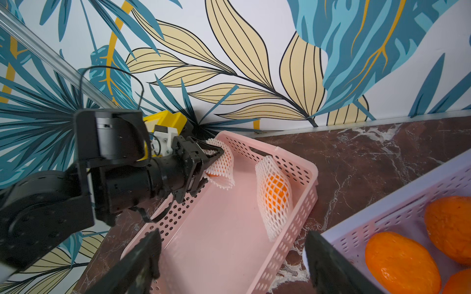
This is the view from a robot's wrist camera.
Question: In the camera's view, which direction should the gripper travel to reach the orange at (401, 264), left or right? Return JSON.
Answer: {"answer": "right"}

Question: To approach the orange at (401, 264) from its side facing away from the gripper, should you come in from the left or right, in the camera's view? Return JSON.
Answer: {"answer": "right"}

